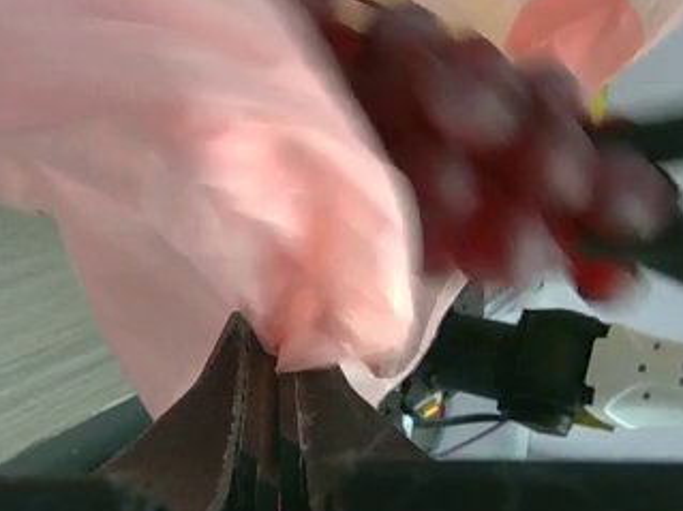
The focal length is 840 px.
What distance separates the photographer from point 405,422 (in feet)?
2.20

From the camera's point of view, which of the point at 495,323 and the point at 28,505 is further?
the point at 495,323

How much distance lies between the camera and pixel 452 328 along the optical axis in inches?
26.51

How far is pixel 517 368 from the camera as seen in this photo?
0.63 m

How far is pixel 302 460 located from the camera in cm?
8.3

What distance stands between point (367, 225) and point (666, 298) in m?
0.87

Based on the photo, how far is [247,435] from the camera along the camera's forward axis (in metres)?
0.09

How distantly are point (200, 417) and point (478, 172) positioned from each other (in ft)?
0.35

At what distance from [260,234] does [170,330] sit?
0.175 ft

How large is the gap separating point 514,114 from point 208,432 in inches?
4.55

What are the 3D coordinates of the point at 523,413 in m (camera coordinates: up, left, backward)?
(-0.115, -0.132, -0.626)

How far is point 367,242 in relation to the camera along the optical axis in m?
0.12

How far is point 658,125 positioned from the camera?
19.9 centimetres

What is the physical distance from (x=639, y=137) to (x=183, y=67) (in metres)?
0.12

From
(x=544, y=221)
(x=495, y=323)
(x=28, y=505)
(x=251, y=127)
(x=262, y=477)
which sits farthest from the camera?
(x=495, y=323)

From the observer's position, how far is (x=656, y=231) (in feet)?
0.64

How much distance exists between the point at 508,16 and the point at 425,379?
38.7 cm

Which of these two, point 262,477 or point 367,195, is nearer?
point 262,477

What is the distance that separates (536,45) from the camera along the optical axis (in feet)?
1.05

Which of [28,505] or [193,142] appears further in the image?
[193,142]

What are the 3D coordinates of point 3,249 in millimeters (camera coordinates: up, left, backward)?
(2, 129, -313)

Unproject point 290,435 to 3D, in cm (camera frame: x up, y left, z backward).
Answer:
(-1.9, 0.6, -9.2)

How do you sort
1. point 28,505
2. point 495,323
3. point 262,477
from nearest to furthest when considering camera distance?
1. point 28,505
2. point 262,477
3. point 495,323
